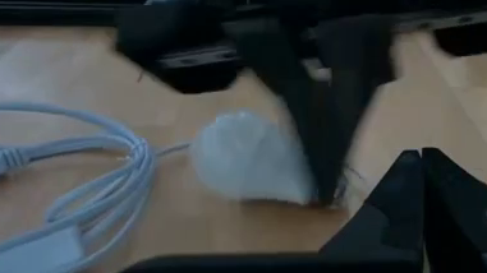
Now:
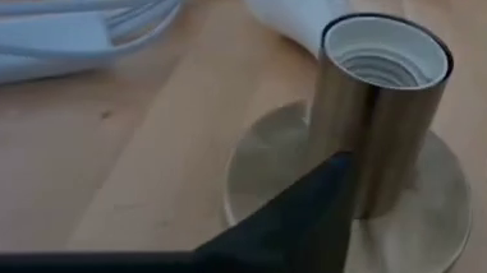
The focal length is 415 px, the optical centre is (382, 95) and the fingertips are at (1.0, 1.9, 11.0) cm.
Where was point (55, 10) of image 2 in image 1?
[30, 239]
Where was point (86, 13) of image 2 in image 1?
[59, 232]
